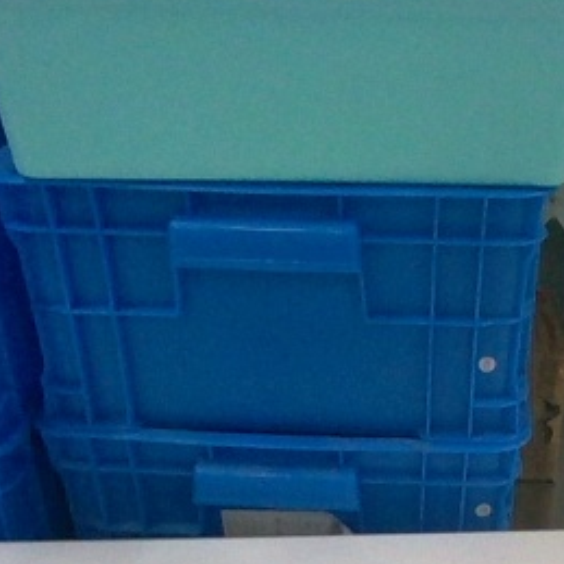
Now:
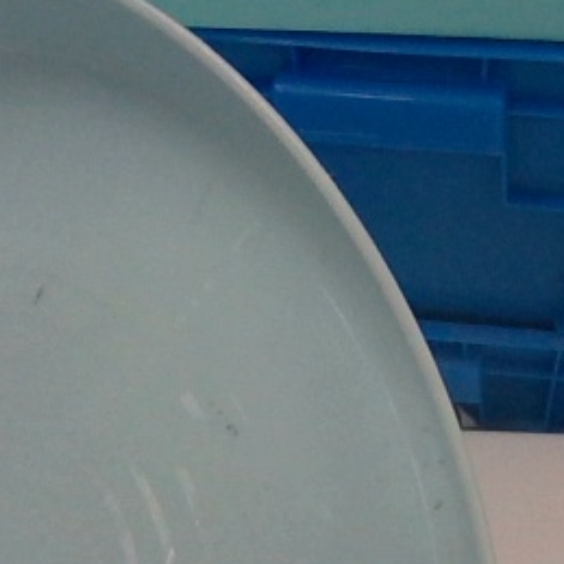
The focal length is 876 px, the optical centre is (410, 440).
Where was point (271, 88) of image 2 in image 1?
[167, 225]
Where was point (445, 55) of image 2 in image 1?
[307, 194]
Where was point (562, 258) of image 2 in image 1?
[419, 368]
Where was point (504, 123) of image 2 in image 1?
[357, 245]
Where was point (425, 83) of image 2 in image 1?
[293, 219]
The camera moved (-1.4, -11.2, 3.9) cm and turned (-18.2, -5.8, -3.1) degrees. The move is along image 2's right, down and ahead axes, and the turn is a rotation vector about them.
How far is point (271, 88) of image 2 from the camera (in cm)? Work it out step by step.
In image 1: (167, 225)
Lens distortion: small
With the camera's turn undone = (167, 225) rotated by (18.2, 5.8, 3.1) degrees = (254, -110)
Parallax in y = -110 − 88 = -198 px
Pixels from centre = -110 − 440 = -550 px
Depth = (focal length × move down − pixels from centre × move ahead) ÷ parallax = (876 × (-11.2) − (-550) × 3.9) ÷ (-198) = (-9811.2 − (-2145)) ÷ (-198) = -7666.2 ÷ (-198) = 38.7 cm
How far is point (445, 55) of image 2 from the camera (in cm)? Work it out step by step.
In image 1: (307, 194)
Lens distortion: small
With the camera's turn undone = (307, 194) rotated by (18.2, 5.8, 3.1) degrees = (411, -149)
Parallax in y = -149 − 55 = -204 px
Pixels from centre = -149 − 440 = -589 px
Depth = (focal length × move down − pixels from centre × move ahead) ÷ parallax = (876 × (-11.2) − (-589) × 3.9) ÷ (-204) = (-9811.2 − (-2297.1)) ÷ (-204) = -7514.1 ÷ (-204) = 36.8 cm
